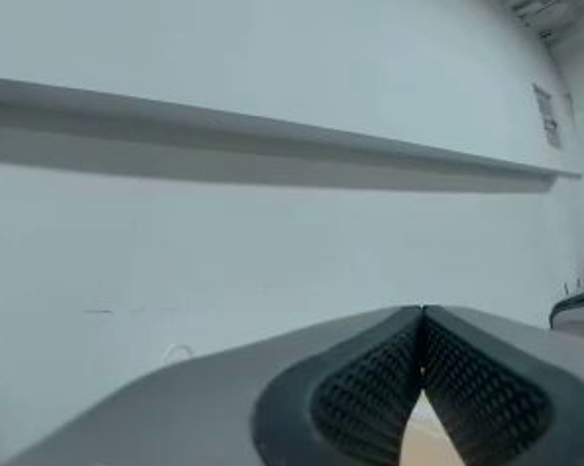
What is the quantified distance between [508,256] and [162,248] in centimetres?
153.6

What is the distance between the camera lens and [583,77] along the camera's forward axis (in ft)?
4.969

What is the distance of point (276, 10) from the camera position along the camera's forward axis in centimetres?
81.2

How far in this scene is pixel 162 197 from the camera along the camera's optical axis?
0.847 m

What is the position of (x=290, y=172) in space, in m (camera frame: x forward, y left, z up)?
(0.969, 0.011, 0.192)

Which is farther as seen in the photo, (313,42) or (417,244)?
(417,244)

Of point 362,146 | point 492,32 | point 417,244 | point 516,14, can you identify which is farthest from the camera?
point 516,14

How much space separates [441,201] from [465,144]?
280 millimetres

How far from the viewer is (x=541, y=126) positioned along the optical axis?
4.620ft

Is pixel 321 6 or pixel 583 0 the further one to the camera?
pixel 583 0

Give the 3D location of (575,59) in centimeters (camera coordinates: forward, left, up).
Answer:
(154.0, -249.6, 152.7)

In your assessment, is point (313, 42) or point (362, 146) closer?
point (313, 42)

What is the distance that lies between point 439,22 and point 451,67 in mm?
280

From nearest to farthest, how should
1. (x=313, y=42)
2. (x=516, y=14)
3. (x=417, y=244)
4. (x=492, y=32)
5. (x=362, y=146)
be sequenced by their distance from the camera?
(x=313, y=42) < (x=362, y=146) < (x=417, y=244) < (x=492, y=32) < (x=516, y=14)

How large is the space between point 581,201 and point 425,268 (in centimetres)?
192.3

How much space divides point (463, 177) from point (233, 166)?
3.407 feet

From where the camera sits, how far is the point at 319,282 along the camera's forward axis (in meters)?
0.977

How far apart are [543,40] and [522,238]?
2181 mm

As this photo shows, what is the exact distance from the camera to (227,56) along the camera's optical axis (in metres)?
0.761

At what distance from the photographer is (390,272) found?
3.493 feet

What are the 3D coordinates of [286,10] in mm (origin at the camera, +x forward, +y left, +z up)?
(824, 72, 699)

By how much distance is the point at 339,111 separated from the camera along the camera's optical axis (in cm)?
87.3

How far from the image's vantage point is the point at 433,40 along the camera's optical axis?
42.17 inches
